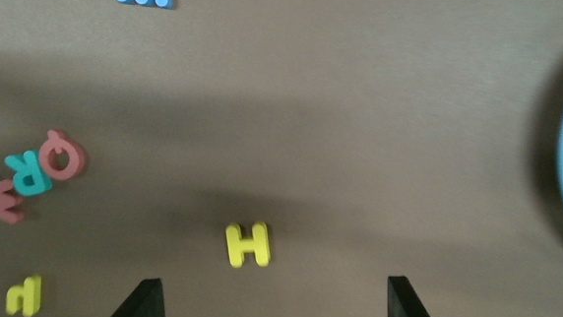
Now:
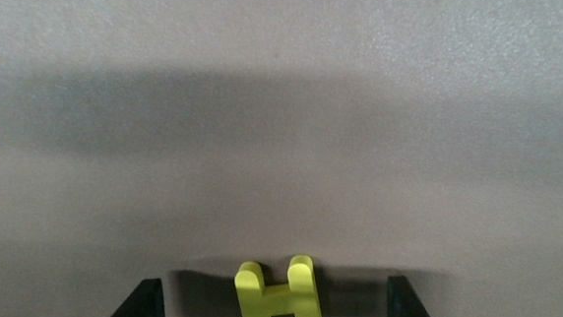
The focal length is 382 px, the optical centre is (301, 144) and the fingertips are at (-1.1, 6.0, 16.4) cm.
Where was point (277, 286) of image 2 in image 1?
[248, 237]
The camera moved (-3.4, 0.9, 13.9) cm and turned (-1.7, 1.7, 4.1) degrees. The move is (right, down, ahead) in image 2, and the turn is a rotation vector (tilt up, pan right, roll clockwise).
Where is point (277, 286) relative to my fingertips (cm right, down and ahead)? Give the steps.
In image 1: (248, 237)
Lens distortion: small
With the camera's turn undone = (248, 237) rotated by (1.7, -1.7, -4.1) degrees = (243, 229)
Disparity in y = 229 - 286 = -57 px
Pixels from centre = 229 - 144 = 85 px
Depth = (focal length · move down - pixels from centre · move ahead) / disparity = (382 · 0.9 - 85 · 13.9) / (-57) = (343.8 - 1181.5) / (-57) = -837.7 / (-57) = 14.7 cm
Right of the camera = (x - centre x) · depth / focal length = (277 - 301) · 14.7 / 382 = -0.9 cm
Down from the camera = (y - centre y) · depth / focal length = (286 - 144) · 14.7 / 382 = 5.5 cm
From the fingertips = (right, down, depth) - fingertips = (-0.9, 5.5, 14.7) - (-1.1, 6.0, 16.4) = (0.2, -0.5, -1.7) cm
If I closed now, would that point be between the fingertips? yes
